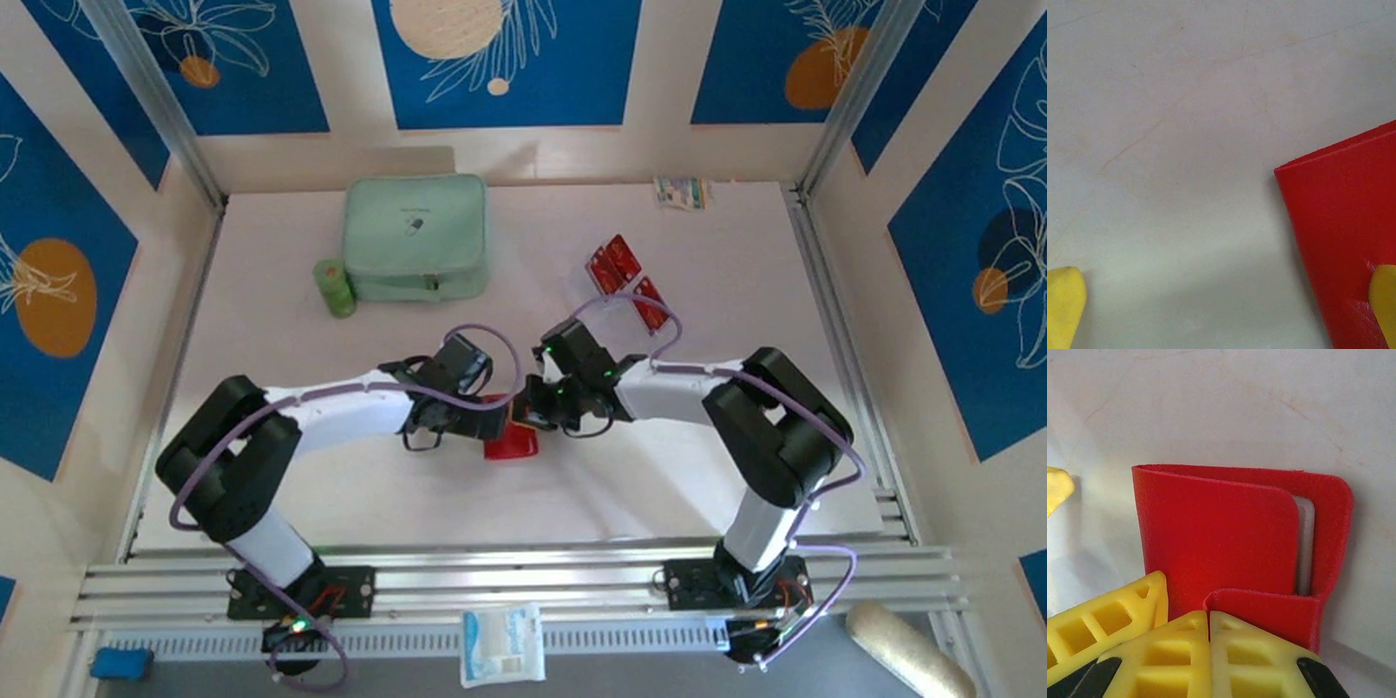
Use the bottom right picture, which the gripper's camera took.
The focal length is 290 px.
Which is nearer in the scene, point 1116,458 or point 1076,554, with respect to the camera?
point 1116,458

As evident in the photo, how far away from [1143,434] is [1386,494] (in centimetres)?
9.3

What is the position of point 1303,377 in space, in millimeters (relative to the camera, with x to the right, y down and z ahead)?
(21, -38, 74)

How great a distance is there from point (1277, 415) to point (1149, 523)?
0.199 feet

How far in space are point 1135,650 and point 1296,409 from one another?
7.4cm

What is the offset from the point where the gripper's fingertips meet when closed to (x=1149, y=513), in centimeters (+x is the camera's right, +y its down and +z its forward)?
(-2.4, -3.7, 1.5)

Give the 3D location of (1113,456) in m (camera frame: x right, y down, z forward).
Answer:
(-0.054, -0.033, 0.139)

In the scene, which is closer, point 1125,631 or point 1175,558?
point 1125,631

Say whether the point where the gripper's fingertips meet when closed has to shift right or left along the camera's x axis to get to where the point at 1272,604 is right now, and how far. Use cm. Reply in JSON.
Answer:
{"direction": "right", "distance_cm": 1.8}

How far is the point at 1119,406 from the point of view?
0.12 m

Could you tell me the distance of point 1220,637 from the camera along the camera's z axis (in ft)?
0.24

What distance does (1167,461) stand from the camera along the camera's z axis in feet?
0.38

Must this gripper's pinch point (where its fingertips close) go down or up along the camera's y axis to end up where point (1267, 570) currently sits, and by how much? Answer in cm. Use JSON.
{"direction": "up", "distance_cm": 2.0}

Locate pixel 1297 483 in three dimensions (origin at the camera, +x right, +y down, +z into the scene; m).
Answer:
(0.021, -0.011, 0.079)

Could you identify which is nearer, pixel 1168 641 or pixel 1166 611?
pixel 1168 641

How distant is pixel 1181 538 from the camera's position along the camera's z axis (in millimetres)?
101

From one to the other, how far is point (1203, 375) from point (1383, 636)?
0.10 meters

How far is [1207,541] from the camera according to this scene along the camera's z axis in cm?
9.3

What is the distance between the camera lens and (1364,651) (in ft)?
0.27

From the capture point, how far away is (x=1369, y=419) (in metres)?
0.07

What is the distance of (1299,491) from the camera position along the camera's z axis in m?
0.08

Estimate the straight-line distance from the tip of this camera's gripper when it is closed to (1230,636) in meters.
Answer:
0.02

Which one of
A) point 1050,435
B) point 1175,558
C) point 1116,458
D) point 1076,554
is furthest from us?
point 1076,554

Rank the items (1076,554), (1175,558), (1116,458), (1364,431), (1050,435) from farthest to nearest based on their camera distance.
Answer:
(1076,554), (1050,435), (1116,458), (1175,558), (1364,431)

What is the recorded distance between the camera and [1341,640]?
8.7cm

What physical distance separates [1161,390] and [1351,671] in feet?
0.38
